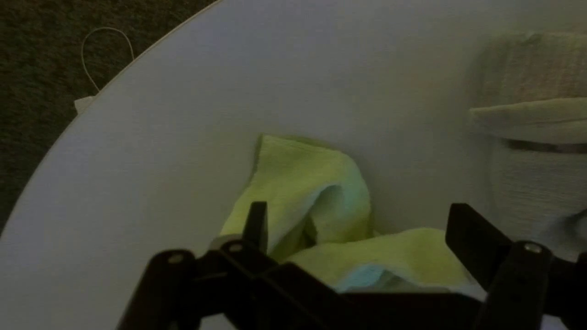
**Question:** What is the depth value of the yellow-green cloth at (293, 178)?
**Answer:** about 10.4 in

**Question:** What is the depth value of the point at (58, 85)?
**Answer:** about 46.3 in

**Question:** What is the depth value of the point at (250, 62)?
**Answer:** about 11.0 in

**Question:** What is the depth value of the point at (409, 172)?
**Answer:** about 10.5 in

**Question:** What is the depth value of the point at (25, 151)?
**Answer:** about 50.3 in

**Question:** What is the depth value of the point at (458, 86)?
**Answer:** about 9.7 in

